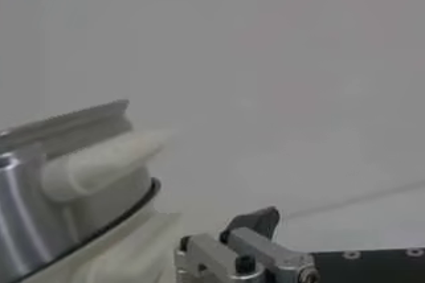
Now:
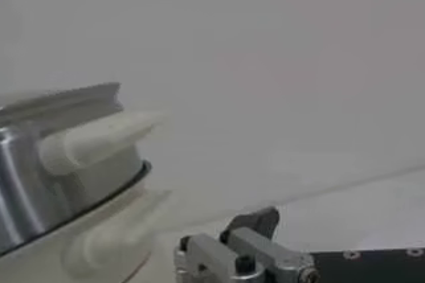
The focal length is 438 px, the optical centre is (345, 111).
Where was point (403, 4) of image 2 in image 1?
[419, 13]
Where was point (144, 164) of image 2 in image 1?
[154, 183]
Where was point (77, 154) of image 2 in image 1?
[81, 181]
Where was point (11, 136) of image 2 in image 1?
[17, 161]
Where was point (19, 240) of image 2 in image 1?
[24, 269]
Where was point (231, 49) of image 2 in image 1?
[244, 60]
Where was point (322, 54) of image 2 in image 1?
[337, 65]
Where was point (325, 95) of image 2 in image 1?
[339, 107]
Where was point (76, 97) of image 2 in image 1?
[84, 118]
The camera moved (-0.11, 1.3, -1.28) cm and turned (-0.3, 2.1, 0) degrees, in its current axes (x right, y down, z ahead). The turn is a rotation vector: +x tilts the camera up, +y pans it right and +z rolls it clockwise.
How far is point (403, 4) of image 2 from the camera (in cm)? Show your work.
In image 1: (419, 13)
Lens distortion: small
Corrected for the turn = (419, 13) rotated by (0.3, -2.1, 0) degrees = (403, 11)
Parallax in y = 11 - 4 = 7 px, too small to triangulate
Estimated depth ≈ 57.5 cm
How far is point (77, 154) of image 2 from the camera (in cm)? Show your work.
In image 1: (81, 181)
Lens distortion: small
Corrected for the turn = (81, 181) rotated by (0.3, -2.1, 0) degrees = (59, 180)
Parallax in y = 180 - 154 = 26 px
Pixels from centre = 180 - 111 = 69 px
Depth = (focal length * move down - pixels from centre * move ahead) / parallax = (438 * 1.3 - 69 * (-1.28)) / 26 = (569.4 - (-88.32)) / 26 = 657.72 / 26 = 25.3 cm
